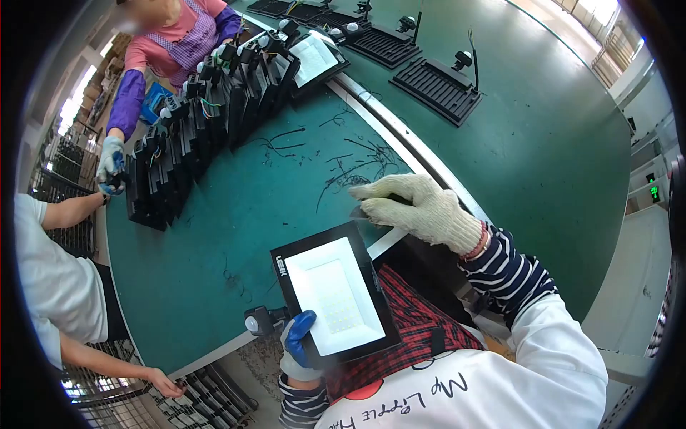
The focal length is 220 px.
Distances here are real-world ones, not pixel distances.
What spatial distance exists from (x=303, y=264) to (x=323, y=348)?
123mm

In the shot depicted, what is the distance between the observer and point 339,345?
0.851ft

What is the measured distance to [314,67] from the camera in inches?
15.12

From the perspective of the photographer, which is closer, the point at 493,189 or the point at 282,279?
the point at 282,279

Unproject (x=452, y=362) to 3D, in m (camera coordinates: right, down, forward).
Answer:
(0.128, 0.194, 0.214)

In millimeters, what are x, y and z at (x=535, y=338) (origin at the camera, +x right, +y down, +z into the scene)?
(224, 155, 164)

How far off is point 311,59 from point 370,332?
0.52 meters

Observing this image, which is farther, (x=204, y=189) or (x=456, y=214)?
(x=204, y=189)

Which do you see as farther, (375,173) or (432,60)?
(432,60)

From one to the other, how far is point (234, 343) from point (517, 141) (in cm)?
72.7

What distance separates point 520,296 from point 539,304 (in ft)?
0.13

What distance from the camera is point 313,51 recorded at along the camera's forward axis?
1.281 ft

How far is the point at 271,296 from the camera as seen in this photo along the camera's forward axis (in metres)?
0.34

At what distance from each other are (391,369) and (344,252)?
20.7 cm

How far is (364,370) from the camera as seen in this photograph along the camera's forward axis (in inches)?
12.51

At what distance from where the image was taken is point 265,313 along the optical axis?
0.878 feet

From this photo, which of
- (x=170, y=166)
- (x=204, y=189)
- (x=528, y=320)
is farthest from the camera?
(x=204, y=189)

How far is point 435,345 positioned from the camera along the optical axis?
294 millimetres

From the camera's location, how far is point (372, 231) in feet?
1.10

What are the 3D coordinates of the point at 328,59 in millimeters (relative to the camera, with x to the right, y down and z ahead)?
(-51, -317, 374)

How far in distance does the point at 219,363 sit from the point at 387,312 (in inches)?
53.58

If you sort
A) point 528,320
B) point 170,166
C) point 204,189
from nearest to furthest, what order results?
1. point 528,320
2. point 170,166
3. point 204,189

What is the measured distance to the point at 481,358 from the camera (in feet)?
0.64
